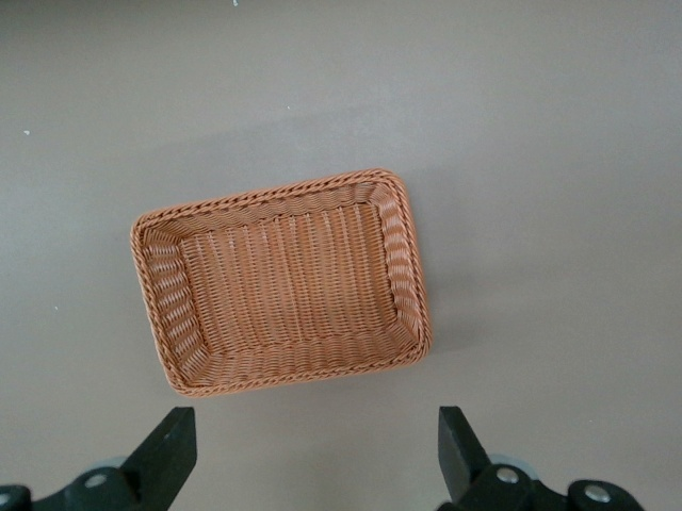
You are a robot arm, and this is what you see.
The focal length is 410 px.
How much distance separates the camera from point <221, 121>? It's 54.6 cm away.
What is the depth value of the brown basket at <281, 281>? The brown basket at <281, 281> sits about 56.7 cm away.
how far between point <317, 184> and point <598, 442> Approximately 53.2 cm.
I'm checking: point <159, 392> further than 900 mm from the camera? nope
